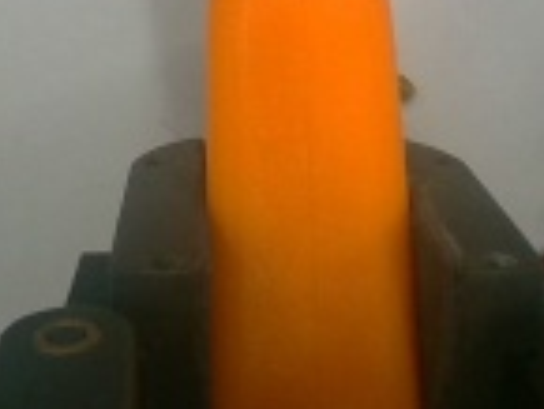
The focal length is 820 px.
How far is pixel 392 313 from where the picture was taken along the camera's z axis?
0.085 meters

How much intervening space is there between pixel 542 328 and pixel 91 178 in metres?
0.103

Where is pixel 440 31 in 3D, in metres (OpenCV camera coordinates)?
(0.033, -0.034, 0.162)

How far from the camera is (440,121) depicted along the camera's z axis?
158 mm

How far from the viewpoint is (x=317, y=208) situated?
0.083 meters

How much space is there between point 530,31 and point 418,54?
2.2cm

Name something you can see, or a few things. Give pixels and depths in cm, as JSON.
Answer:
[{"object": "orange brush handle", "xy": [313, 257], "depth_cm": 8.3}]

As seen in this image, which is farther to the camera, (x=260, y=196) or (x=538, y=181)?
(x=538, y=181)

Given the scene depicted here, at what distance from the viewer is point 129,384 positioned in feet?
0.220

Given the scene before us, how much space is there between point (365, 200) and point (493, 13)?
9.2 centimetres

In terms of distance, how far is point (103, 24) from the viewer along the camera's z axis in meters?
0.166

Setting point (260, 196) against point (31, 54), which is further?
point (31, 54)

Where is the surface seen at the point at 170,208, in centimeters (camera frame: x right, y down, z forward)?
(-1.1, 0.0, 8.8)

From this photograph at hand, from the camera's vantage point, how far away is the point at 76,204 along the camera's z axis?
0.158 metres

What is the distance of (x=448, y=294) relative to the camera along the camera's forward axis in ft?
0.258

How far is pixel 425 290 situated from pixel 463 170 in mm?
20

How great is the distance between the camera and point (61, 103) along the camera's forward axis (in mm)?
163
